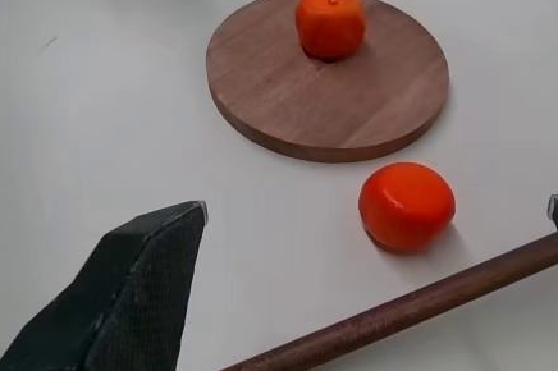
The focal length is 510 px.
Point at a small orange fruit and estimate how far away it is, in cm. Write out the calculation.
Location: (405, 201)
Endpoints: (372, 237), (436, 173)
Apparent size = sqrt((436 - 372)**2 + (237 - 173)**2) = 91 px
True size ~ 4.0 cm
Depth = focal length * true size / apparent size = 510 * 4.0 / 91 = 22.4 cm
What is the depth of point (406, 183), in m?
0.218
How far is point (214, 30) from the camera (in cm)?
31.5
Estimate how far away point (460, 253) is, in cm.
23.2
